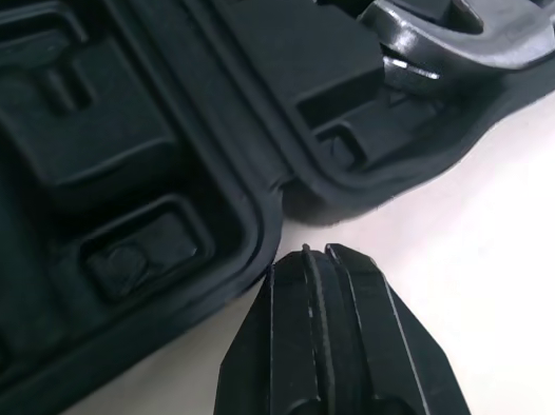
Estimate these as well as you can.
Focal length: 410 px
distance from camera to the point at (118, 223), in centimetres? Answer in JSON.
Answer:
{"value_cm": 9.2}
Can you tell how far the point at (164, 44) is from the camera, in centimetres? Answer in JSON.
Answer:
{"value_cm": 9.5}
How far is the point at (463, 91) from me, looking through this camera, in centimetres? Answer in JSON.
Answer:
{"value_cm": 13.1}
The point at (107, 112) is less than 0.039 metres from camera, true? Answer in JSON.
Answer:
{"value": false}
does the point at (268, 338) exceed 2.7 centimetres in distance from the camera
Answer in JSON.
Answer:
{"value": true}
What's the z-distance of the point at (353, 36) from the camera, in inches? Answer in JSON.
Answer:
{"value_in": 4.6}
